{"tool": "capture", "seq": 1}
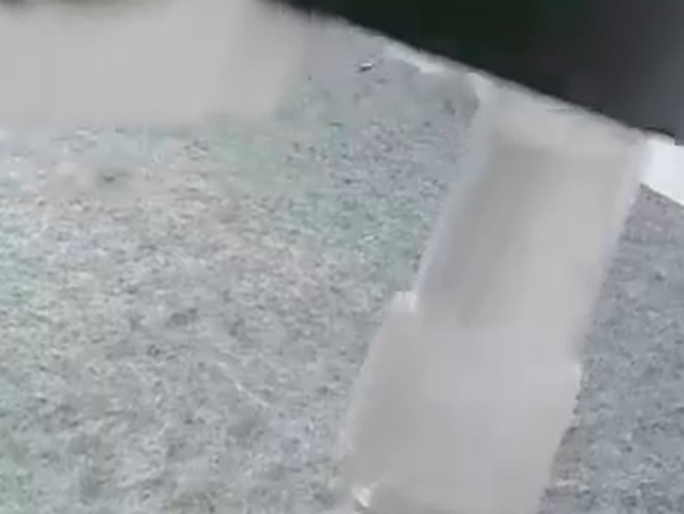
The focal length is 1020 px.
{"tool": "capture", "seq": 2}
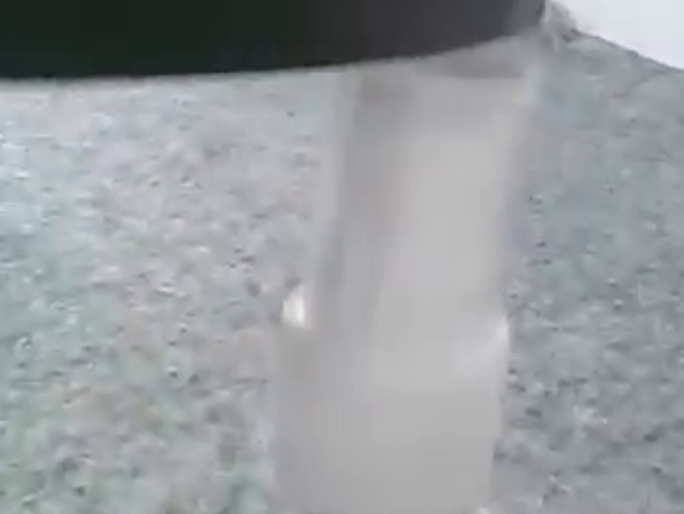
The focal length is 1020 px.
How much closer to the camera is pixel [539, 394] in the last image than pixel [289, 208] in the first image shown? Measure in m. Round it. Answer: 0.15 metres.
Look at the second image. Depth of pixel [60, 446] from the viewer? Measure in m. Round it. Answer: 0.29 metres.
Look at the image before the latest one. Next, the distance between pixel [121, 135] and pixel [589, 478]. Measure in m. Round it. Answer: 0.28 metres.
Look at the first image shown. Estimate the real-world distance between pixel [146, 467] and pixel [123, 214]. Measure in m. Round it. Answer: 0.15 metres.
